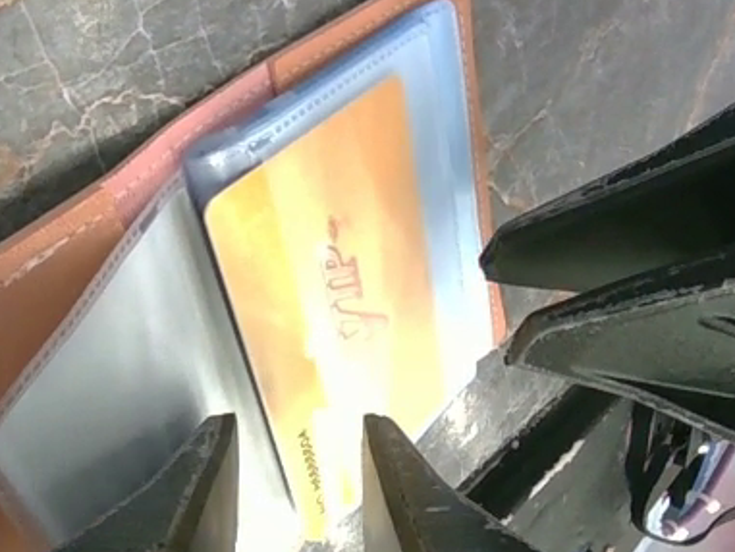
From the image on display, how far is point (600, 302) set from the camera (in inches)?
6.37

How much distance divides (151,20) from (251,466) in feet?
0.267

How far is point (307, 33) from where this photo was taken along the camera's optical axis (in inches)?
6.23

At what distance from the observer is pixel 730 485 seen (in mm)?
507

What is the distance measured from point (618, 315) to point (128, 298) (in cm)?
9.0

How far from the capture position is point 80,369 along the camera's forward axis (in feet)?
0.399

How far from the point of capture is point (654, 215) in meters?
0.180

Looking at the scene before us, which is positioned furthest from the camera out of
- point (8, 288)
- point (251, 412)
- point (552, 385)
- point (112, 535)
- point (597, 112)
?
point (552, 385)

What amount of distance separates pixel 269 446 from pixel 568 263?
3.00 inches

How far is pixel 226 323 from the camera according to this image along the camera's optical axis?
146 mm

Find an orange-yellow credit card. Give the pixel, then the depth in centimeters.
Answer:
(338, 282), 16.4 centimeters

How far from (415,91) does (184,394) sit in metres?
0.076

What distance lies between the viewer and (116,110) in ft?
0.421

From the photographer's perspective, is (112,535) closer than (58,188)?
Yes

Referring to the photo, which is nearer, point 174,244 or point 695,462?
point 174,244

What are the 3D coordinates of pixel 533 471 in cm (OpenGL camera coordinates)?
(6.1, -7.3, -31.1)

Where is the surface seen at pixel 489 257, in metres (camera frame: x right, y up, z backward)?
(0.026, 0.004, -0.183)

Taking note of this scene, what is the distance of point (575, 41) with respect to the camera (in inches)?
9.69
